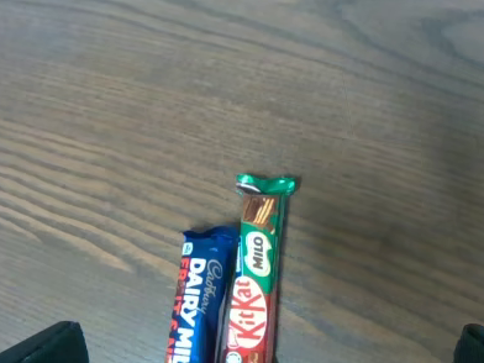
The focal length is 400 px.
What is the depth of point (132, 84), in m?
0.322
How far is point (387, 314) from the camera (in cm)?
24.8
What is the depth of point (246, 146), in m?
0.295
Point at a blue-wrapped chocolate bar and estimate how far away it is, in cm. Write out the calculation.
Position in the image: (209, 246)
Endpoints: (170, 322), (219, 330)
Apparent size = √((219 − 170)² + (330 − 322)²) = 50 px
True size ≈ 2.9 cm
Distance from the camera = focal length × true size ÷ apparent size = 400 × 2.9 ÷ 50 = 23.2 cm
